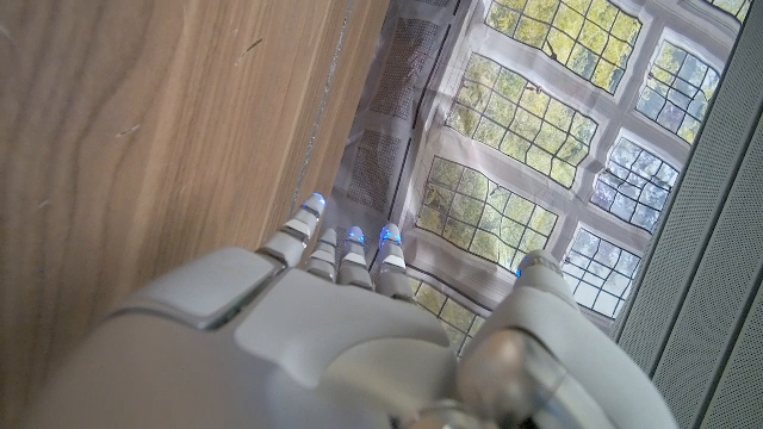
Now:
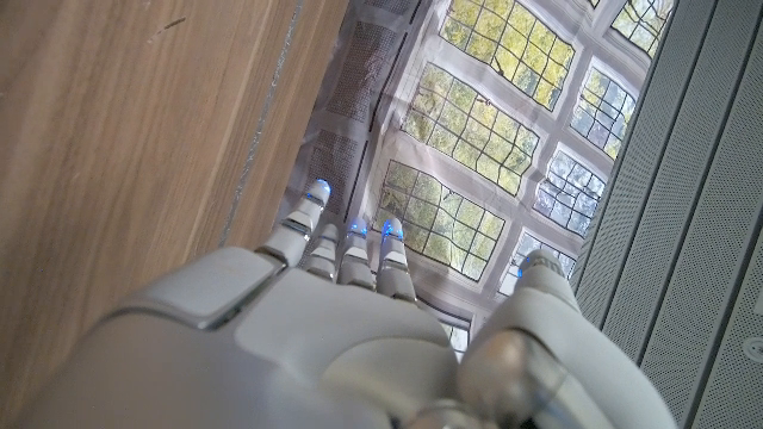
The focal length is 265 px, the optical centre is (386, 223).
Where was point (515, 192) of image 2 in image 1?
[570, 185]
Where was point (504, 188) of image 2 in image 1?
[557, 181]
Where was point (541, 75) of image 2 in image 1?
[601, 55]
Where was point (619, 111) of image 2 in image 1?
[698, 88]
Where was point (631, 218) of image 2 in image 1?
[708, 209]
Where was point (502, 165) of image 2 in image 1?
[555, 156]
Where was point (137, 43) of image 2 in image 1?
[227, 67]
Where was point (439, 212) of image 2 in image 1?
[486, 208]
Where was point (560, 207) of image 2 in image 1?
[623, 200]
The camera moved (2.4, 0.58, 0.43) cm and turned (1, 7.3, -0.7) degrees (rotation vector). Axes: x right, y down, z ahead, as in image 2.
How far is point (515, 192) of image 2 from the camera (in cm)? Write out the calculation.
In image 1: (570, 185)
Lens distortion: small
With the camera's turn undone = (570, 185) rotated by (-1, -7.3, 0.7) degrees = (524, 194)
Shift in x = 524 - 515 = 9 px, too small to triangulate
Estimated depth ~ 68.1 cm
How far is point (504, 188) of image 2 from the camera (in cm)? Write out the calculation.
In image 1: (557, 181)
Lens distortion: small
With the camera's turn undone = (557, 181) rotated by (-1, -7.3, 0.7) degrees = (513, 190)
Shift in x = 513 - 504 = 9 px, too small to triangulate
Estimated depth ~ 67.1 cm
